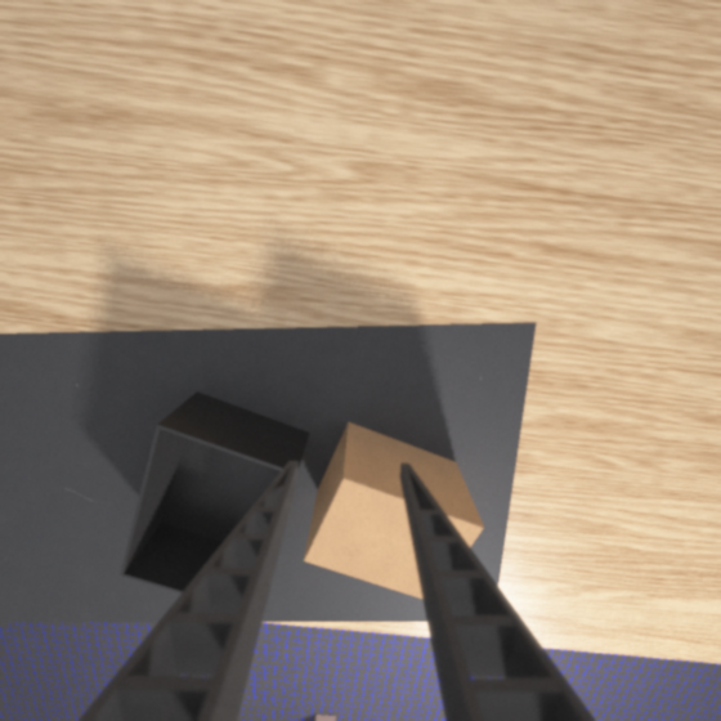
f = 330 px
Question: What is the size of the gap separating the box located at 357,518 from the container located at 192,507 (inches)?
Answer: 1.2

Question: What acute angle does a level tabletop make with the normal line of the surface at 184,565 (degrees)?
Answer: 0

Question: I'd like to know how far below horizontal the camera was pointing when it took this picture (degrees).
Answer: 72

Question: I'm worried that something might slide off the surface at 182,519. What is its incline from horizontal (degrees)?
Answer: 0

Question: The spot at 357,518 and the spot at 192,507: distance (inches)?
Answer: 7.9

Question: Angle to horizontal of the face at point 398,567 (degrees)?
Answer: 0

